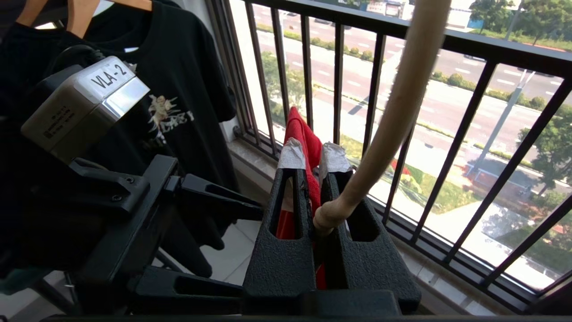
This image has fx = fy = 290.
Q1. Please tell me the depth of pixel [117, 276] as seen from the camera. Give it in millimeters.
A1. 139 millimeters, roughly.

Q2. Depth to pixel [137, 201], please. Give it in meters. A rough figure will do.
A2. I'd say 0.17 meters.

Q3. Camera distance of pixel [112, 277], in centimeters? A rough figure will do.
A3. That's 13 centimeters.

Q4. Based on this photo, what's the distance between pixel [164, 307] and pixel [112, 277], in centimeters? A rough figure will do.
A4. Straight line: 4 centimeters.

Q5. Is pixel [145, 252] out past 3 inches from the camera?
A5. Yes.

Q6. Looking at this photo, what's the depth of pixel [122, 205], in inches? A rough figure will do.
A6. Roughly 6 inches from the viewpoint.

